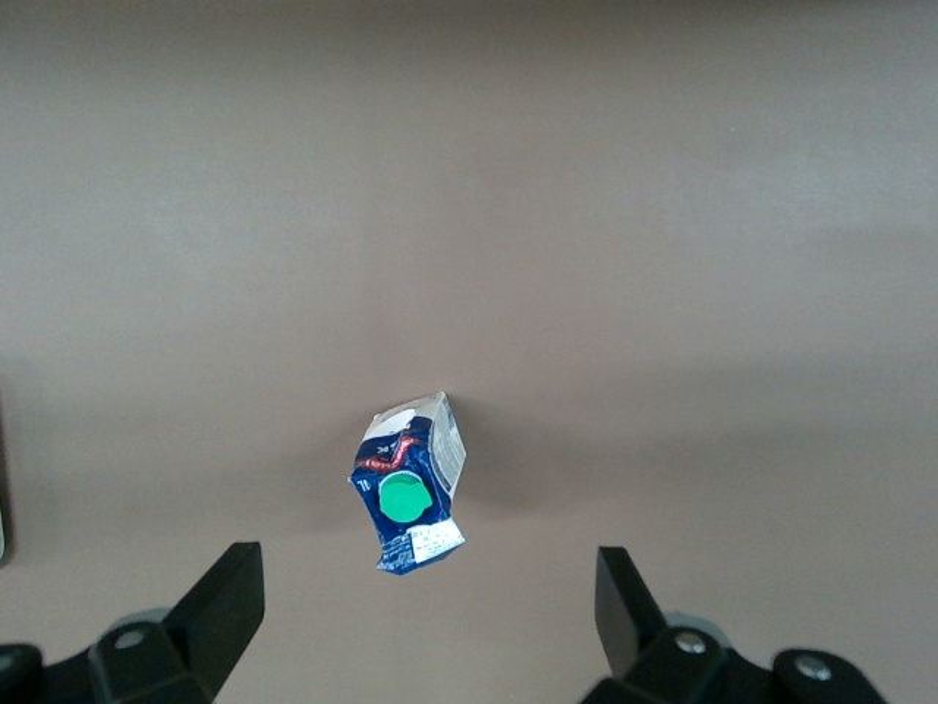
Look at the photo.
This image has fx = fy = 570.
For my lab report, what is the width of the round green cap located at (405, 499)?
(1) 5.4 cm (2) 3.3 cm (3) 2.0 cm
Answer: 2
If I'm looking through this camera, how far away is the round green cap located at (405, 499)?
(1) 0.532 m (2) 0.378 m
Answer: 2
